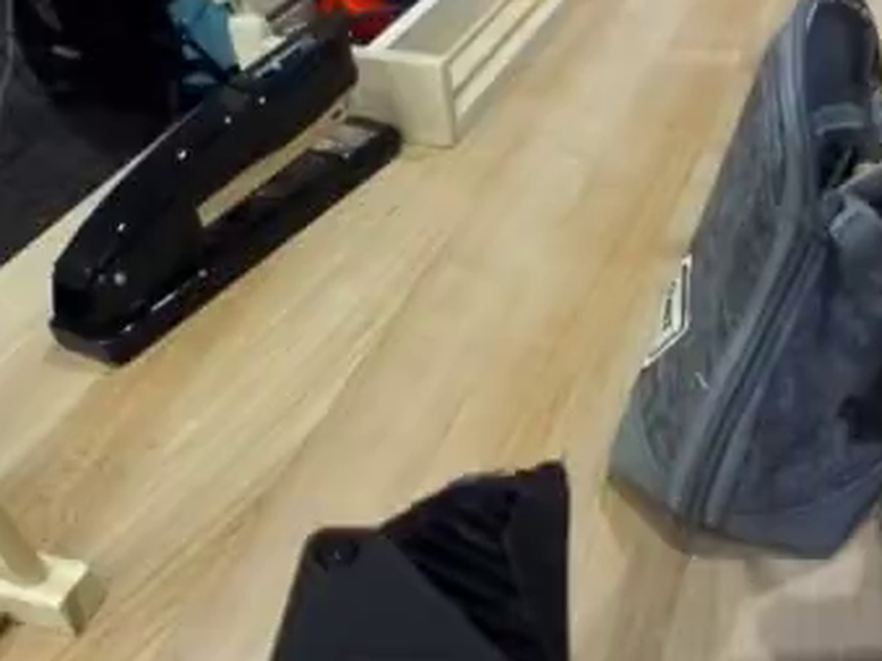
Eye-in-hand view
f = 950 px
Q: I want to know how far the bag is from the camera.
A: roughly 24.7 centimetres
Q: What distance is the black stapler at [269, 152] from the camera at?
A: roughly 39.8 centimetres
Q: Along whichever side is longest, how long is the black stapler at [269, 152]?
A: roughly 16.5 centimetres
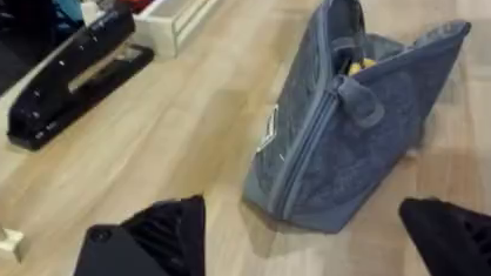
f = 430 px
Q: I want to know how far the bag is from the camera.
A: roughly 26.8 centimetres
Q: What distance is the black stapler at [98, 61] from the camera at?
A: roughly 42.3 centimetres
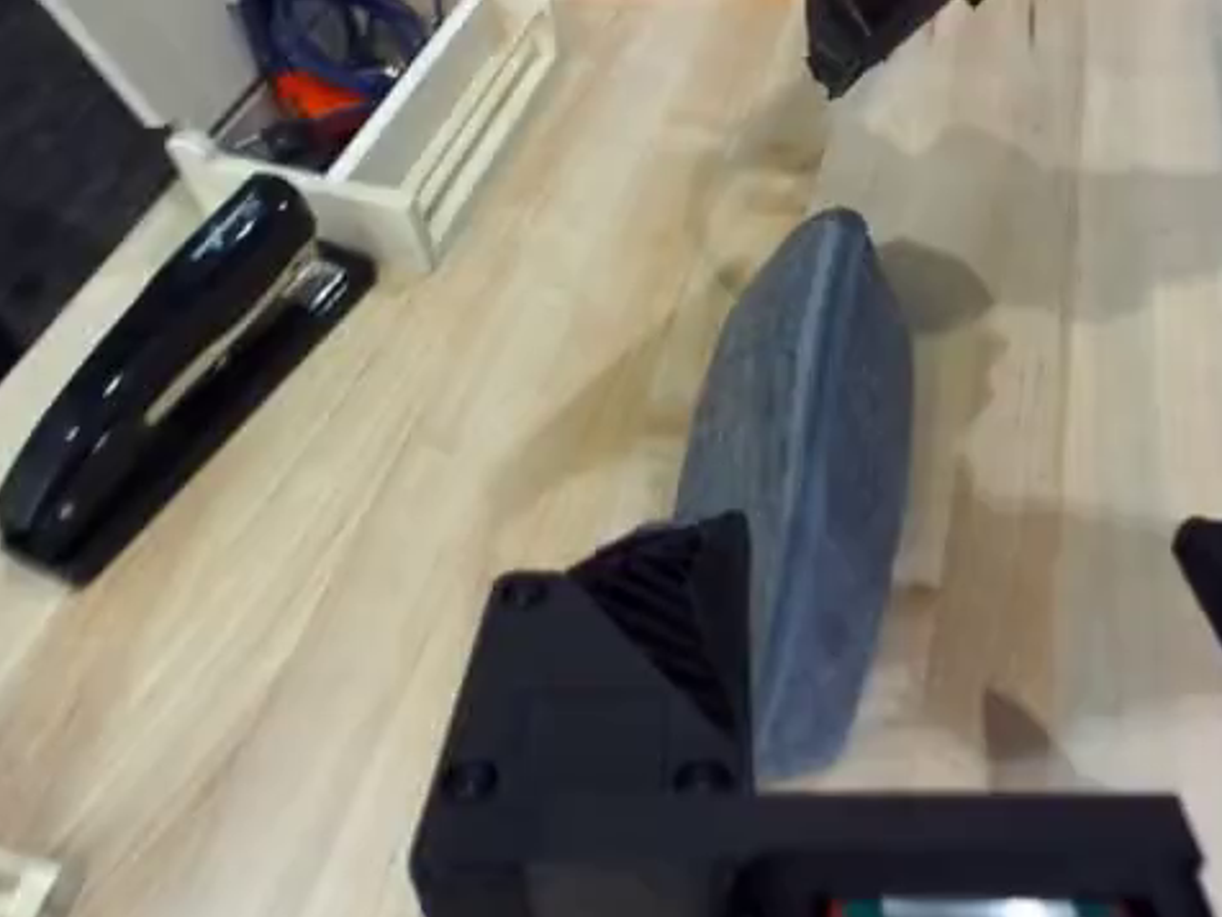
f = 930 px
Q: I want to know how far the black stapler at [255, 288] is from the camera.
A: roughly 38.2 centimetres
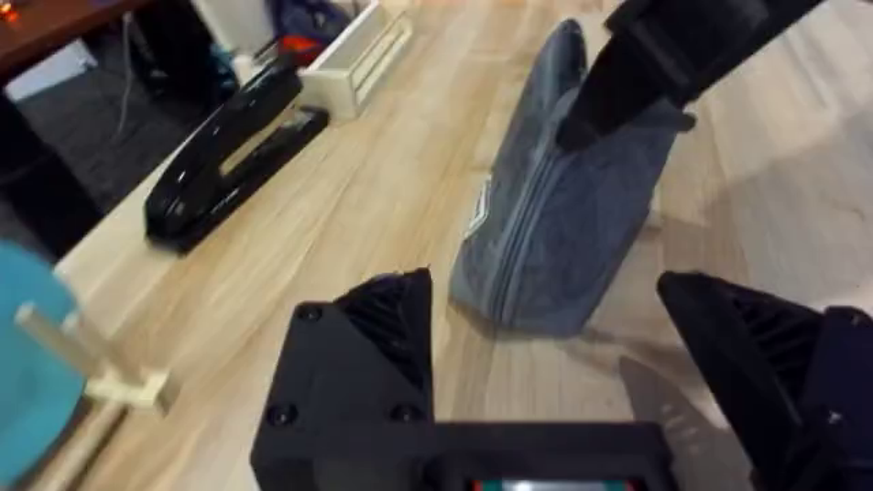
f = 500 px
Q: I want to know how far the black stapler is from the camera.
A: roughly 39.1 centimetres
